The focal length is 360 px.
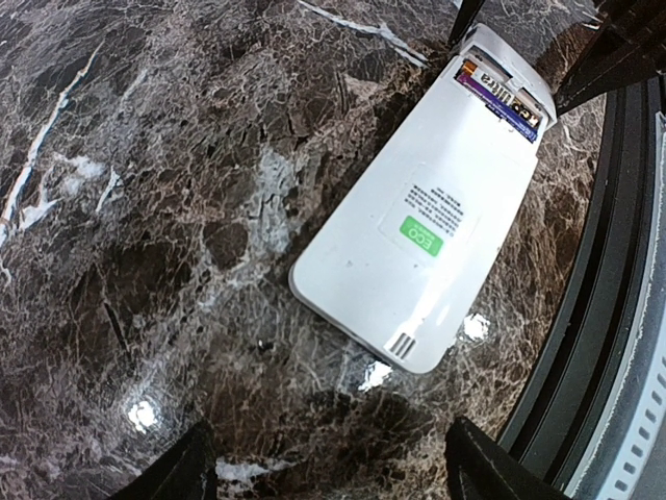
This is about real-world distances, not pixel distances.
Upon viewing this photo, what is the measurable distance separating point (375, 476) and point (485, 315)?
0.240 ft

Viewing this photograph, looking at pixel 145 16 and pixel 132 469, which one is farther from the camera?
pixel 145 16

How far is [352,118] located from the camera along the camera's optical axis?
13.5 centimetres

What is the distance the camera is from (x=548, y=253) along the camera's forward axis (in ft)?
0.452

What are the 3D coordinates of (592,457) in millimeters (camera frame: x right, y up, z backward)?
(129, -99, -117)

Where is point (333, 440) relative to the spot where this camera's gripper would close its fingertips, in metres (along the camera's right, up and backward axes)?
(0.001, -0.010, -0.018)

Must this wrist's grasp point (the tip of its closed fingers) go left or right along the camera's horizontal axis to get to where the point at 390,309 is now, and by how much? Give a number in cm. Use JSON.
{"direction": "right", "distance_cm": 1.7}

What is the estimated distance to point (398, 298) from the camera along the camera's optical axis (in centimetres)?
10.5

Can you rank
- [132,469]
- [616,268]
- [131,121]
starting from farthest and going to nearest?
[616,268] → [131,121] → [132,469]

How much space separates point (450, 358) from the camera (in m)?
0.122

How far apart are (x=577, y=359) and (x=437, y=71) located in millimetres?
149

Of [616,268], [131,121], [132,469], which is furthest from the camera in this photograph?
[616,268]

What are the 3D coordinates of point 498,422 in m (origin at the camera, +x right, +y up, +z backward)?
(0.070, -0.068, -0.119)

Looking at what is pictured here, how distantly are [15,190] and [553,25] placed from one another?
325 millimetres

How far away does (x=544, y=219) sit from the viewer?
0.462ft

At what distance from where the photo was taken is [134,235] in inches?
4.48

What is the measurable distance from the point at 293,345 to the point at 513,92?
140 mm

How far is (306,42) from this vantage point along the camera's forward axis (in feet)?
0.461

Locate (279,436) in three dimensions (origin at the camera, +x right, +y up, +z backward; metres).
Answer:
(-0.015, -0.062, -0.108)

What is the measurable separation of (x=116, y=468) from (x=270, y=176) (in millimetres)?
121

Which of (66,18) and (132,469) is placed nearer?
(132,469)

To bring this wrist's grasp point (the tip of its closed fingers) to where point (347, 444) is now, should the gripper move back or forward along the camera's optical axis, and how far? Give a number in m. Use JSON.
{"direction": "forward", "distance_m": 0.018}

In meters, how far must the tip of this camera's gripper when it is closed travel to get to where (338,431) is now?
0.020

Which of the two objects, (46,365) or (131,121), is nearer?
(46,365)

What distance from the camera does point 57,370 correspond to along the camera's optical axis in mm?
99

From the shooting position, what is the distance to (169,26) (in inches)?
5.24

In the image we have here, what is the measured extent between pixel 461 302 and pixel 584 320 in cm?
8.3
